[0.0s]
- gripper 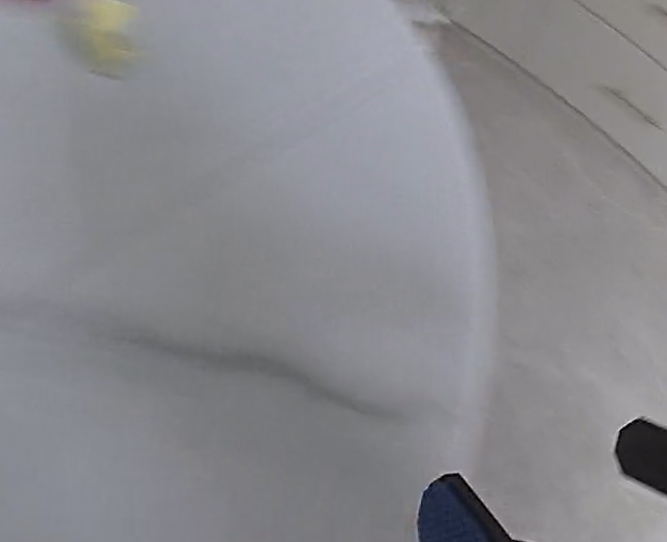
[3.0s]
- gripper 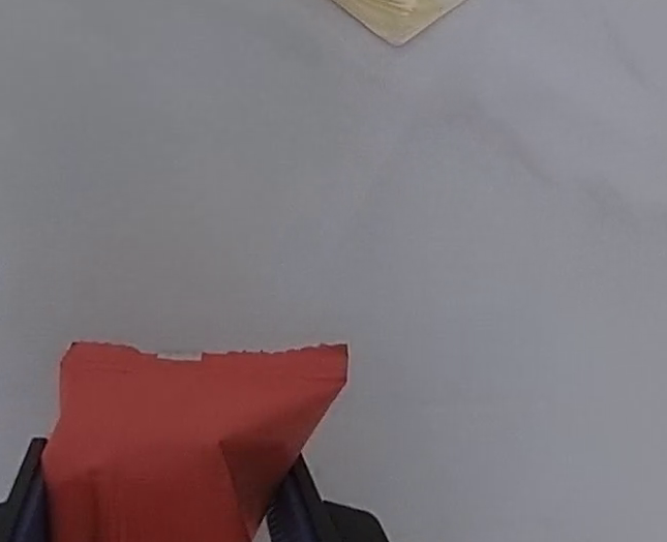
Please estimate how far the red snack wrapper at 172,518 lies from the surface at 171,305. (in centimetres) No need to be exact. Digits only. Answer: 6
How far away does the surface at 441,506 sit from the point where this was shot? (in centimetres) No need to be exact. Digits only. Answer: 14
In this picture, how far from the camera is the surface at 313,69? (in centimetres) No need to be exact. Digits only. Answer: 17
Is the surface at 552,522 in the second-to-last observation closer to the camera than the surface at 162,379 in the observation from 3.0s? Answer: No.
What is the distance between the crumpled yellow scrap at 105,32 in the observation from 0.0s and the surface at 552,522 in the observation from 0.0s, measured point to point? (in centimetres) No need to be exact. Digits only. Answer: 112
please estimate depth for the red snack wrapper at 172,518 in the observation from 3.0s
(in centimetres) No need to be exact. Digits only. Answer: 8
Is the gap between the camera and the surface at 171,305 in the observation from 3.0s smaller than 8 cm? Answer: No.
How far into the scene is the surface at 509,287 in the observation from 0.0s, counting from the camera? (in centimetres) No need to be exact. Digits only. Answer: 140
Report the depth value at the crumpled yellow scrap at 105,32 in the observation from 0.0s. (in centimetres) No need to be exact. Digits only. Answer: 37
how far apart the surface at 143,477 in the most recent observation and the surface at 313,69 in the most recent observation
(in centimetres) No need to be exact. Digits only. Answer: 12
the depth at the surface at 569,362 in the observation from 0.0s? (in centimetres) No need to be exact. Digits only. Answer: 132
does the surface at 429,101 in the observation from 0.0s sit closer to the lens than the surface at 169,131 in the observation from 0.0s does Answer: No.
